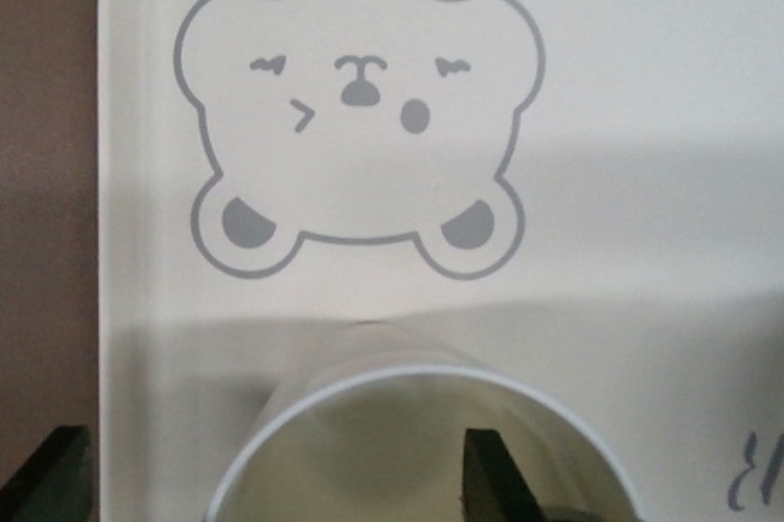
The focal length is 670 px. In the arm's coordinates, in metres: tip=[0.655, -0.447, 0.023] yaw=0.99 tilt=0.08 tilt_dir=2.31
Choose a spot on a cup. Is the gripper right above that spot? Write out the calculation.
Cup: at (334, 517)
Spot straight below the gripper: (280, 435)
Error right in the picture ~ 0.015 m
Error up in the picture ~ -0.021 m
Picture right, in the arm's axes = (cos(yaw), sin(yaw)) = (cos(0.99), sin(0.99)) = (0.549, 0.836)
Picture up, in the arm's axes = (-sin(yaw), cos(yaw)) = (-0.836, 0.549)
Move = error right * picture right + error up * picture up = 0.015 * (0.549, 0.836) + (-0.021) * (-0.836, 0.549) = (0.026, 0.001) m
Goal = tip + move = (0.655, -0.447) + (0.026, 0.001) = (0.681, -0.446) m
Distance to move = sqrt(0.026**2 + 0.001**2) = 0.026 m
Lined up (within 0.02 m)? 0.026 >= 0.02, so no
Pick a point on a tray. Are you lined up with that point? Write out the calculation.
Tray: at (549, 133)
Spot straight below the gripper: (280, 435)
Error right in the picture ~ 0.078 m
Error up in the picture ~ 0.083 m
Picture right, in the arm's axes = (cos(yaw), sin(yaw)) = (cos(0.99), sin(0.99)) = (0.549, 0.836)
Picture up, in the arm's axes = (-sin(yaw), cos(yaw)) = (-0.836, 0.549)
Move = error right * picture right + error up * picture up = 0.078 * (0.549, 0.836) + 0.083 * (-0.836, 0.549) = (-0.027, 0.111) m
Goal = tip + move = (0.655, -0.447) + (-0.027, 0.111) = (0.628, -0.336) m
Distance to move = sqrt((-0.027)**2 + 0.111**2) = 0.114 m
Lined up (within 0.02 m)? 0.114 >= 0.02, so no
